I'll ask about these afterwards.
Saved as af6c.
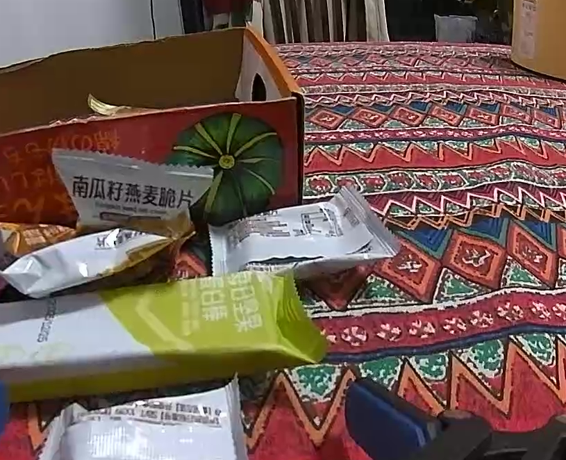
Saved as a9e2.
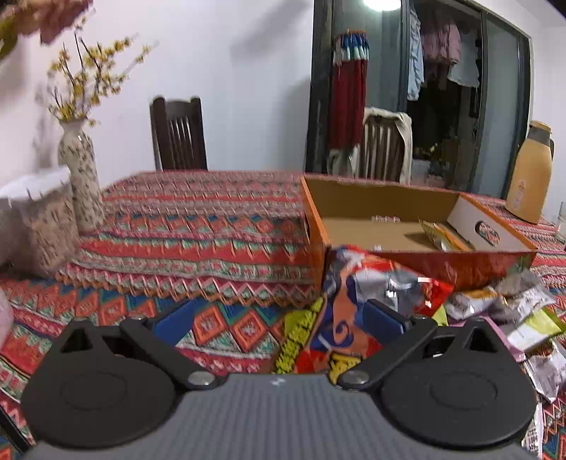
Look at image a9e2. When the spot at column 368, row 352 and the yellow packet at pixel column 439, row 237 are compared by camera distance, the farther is the yellow packet at pixel column 439, row 237.
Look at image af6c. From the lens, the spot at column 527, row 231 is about 0.265 m away.
